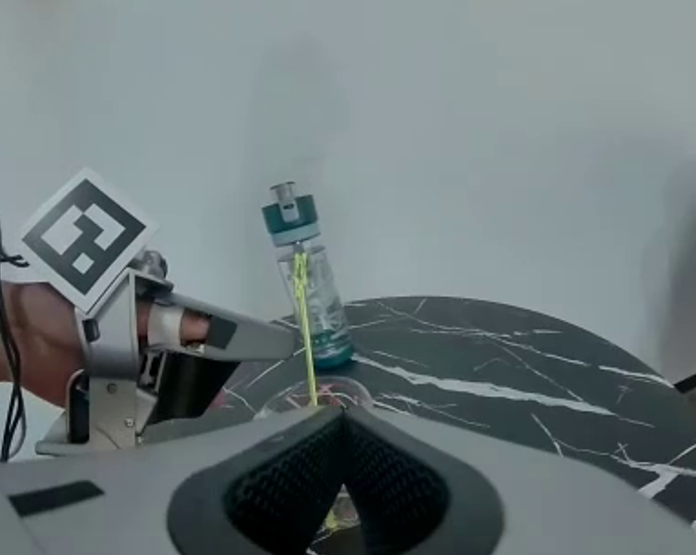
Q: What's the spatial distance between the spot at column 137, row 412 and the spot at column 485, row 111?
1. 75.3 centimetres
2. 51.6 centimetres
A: 1.
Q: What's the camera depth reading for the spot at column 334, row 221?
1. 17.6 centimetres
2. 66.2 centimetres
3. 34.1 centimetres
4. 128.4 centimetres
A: 2.
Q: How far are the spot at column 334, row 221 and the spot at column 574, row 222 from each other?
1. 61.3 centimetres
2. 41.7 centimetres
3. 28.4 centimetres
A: 1.
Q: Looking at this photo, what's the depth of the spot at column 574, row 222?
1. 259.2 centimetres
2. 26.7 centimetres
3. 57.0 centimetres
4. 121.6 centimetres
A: 3.
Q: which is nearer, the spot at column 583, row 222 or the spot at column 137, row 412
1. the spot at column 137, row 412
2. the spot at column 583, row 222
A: 1.
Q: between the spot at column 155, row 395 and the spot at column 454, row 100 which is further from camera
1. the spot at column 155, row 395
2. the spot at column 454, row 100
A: 2.
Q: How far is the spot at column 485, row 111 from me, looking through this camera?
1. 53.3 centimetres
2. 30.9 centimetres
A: 1.
